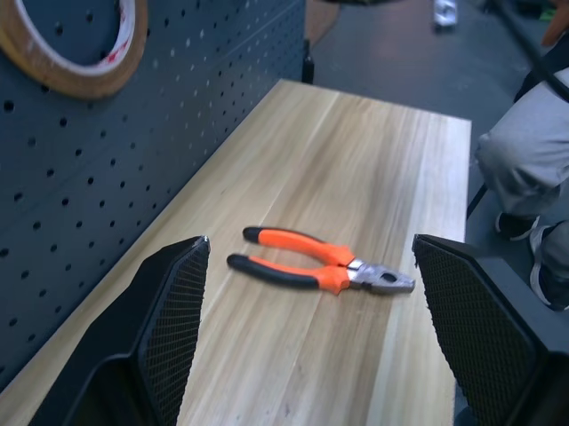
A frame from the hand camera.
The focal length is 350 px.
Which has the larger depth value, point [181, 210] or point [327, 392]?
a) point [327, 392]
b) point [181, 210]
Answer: b) point [181, 210]
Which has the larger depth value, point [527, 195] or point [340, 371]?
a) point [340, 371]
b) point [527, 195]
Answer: b) point [527, 195]
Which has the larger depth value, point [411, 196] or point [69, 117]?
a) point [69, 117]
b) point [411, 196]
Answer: b) point [411, 196]
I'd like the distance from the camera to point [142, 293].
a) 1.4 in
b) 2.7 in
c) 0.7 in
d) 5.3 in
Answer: b) 2.7 in
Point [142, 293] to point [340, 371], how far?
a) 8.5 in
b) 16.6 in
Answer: a) 8.5 in
